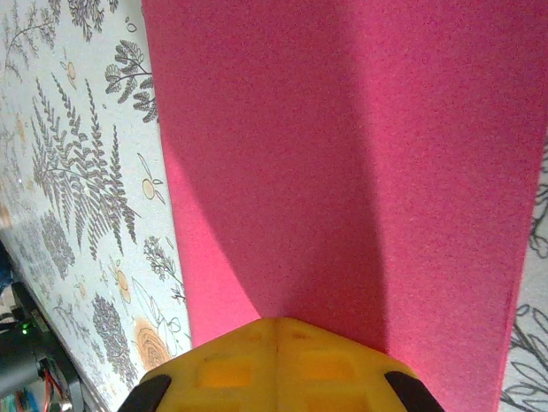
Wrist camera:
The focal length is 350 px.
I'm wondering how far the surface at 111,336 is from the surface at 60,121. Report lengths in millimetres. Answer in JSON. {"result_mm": 127}
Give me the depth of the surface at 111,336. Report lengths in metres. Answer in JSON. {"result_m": 0.209}
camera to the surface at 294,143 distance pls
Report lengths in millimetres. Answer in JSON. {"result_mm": 74}
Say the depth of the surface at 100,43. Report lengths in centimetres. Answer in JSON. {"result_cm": 12.7}
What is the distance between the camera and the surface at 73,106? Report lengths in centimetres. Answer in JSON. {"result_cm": 16.1}
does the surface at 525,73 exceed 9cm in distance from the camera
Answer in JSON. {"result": false}
